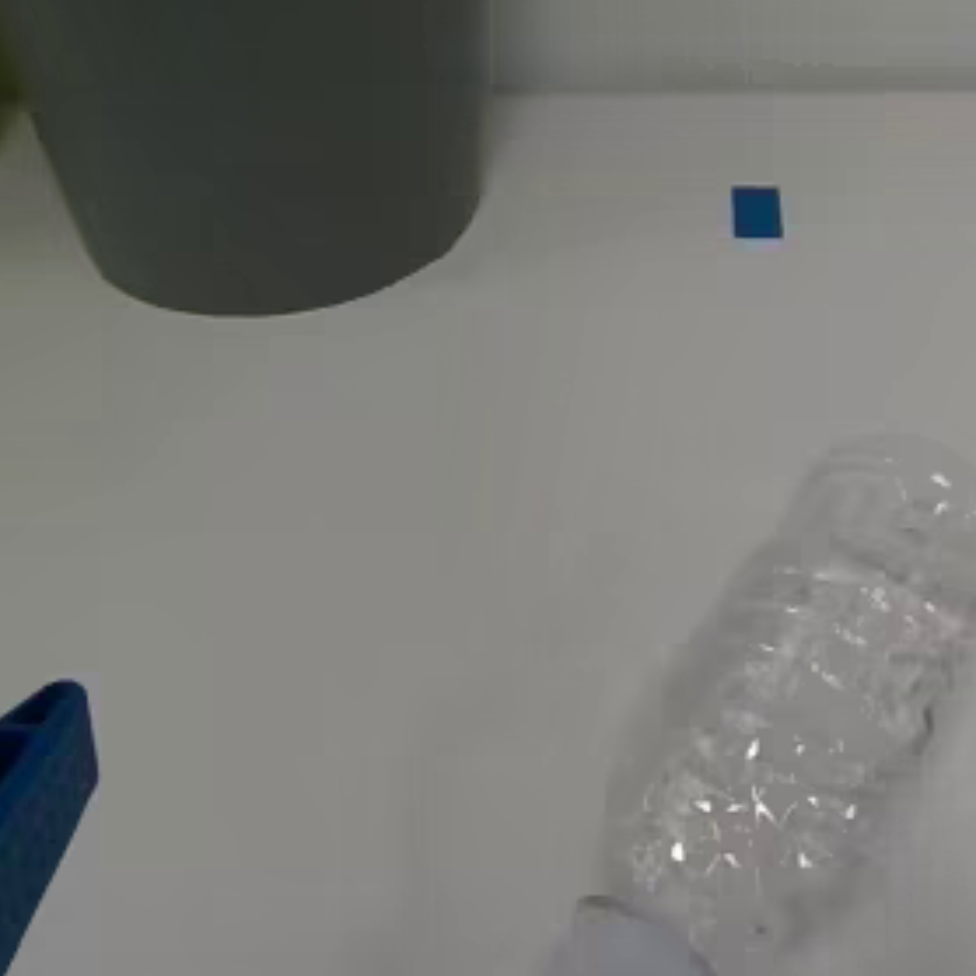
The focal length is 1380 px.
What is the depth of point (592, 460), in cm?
43.3
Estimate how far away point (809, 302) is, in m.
0.500
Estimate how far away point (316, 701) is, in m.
0.358
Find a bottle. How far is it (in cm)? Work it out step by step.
Position in the image: (764, 771)
Opposite edges: (658, 705), (876, 823)
Apparent span = sqrt((876 - 658)^2 + (823 - 705)^2) = 248 px
Actual span: about 6.2 cm
Distance from the camera = focal length * actual span / apparent span = 1380 * 6.2 / 248 = 34.5 cm
